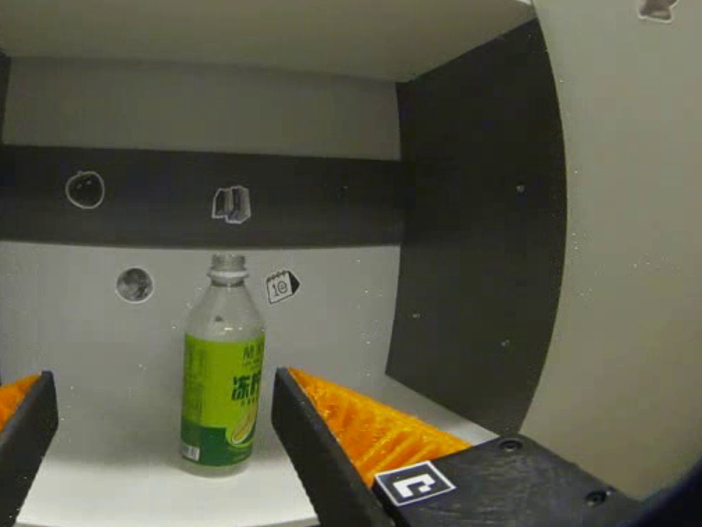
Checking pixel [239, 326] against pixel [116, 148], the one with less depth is pixel [239, 326].
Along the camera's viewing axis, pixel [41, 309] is 38.8 cm out.
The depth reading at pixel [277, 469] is 37.0 cm.
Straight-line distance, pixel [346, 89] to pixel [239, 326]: 37.3 cm.
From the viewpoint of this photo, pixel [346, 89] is 52.8 cm away.
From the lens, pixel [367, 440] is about 12.0 cm away.
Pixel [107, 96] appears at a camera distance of 39.0 cm.
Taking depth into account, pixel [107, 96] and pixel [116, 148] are 6.8 cm apart.
